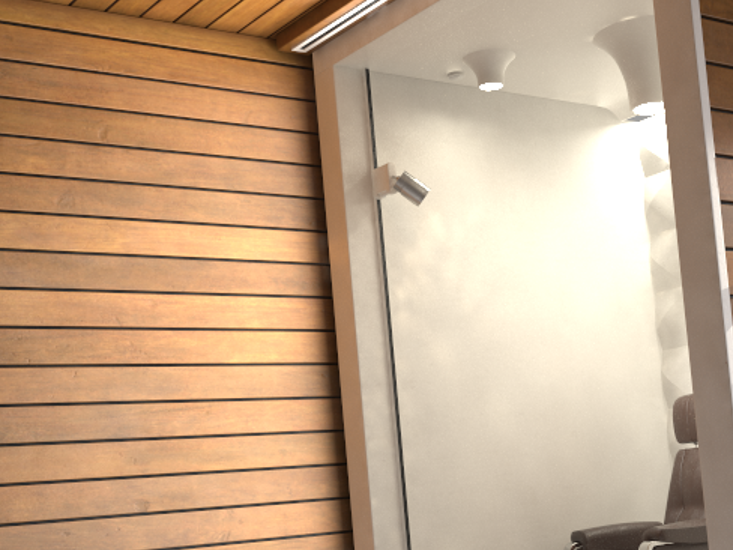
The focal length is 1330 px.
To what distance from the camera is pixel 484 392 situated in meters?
5.49

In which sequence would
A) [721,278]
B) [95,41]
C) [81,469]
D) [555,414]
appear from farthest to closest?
1. [555,414]
2. [95,41]
3. [81,469]
4. [721,278]

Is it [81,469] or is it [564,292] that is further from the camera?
[564,292]

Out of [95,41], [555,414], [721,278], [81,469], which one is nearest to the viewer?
[721,278]

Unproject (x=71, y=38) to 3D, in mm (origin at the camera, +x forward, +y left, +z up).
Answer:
(5015, 1049, 837)

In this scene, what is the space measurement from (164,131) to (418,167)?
1043 millimetres

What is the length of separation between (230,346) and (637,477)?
2.00 m

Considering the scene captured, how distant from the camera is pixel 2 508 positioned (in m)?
4.52

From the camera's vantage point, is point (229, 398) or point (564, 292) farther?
point (564, 292)

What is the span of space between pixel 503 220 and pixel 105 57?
1.75 meters

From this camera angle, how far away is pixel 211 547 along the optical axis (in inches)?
192

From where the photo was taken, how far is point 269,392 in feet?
16.9

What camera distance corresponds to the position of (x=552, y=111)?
6009 millimetres

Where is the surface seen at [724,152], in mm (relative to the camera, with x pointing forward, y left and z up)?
(3760, -1016, 348)

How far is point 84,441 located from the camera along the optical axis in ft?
15.6

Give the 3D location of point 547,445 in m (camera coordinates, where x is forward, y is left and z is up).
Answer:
(5.62, -0.77, -0.73)

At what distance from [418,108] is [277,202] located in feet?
2.41

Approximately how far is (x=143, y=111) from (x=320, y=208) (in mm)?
794

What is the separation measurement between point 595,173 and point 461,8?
4.80ft

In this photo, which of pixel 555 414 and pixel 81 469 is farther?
pixel 555 414

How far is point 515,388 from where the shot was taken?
559cm

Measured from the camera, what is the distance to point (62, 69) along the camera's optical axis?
497 cm

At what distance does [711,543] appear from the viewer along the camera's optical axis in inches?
143
